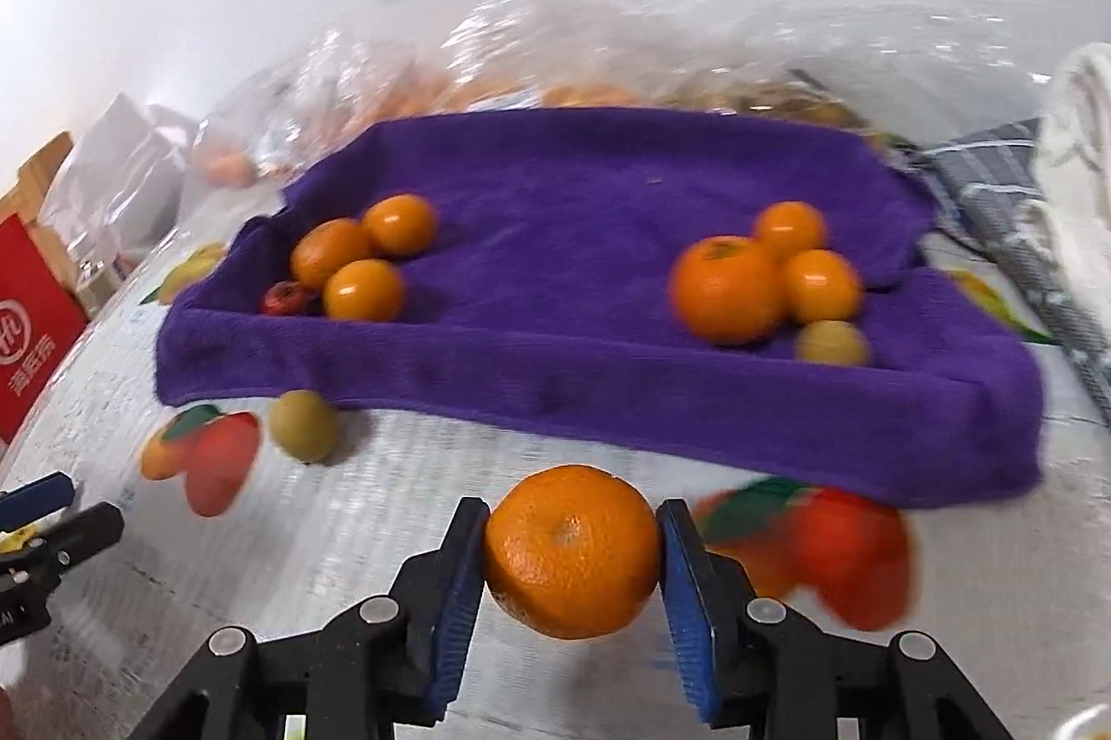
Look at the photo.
Input: The purple towel seen at (587,214) or the orange mandarin seen at (571,553): which one is nearer the camera?
A. the purple towel
B. the orange mandarin
Output: B
Input: Any idea how wide the orange mandarin seen at (571,553) is?
A. 0.004 m
B. 0.036 m
C. 0.009 m
D. 0.018 m
Output: B
Input: How far back from the lens is the small red fruit seen at (287,297)?
A. 0.109 m
B. 0.213 m
Output: B
Input: need distance the purple towel seen at (587,214) to the greenish fruit seen at (833,343)
A. 0.147 m
B. 0.081 m
Output: A
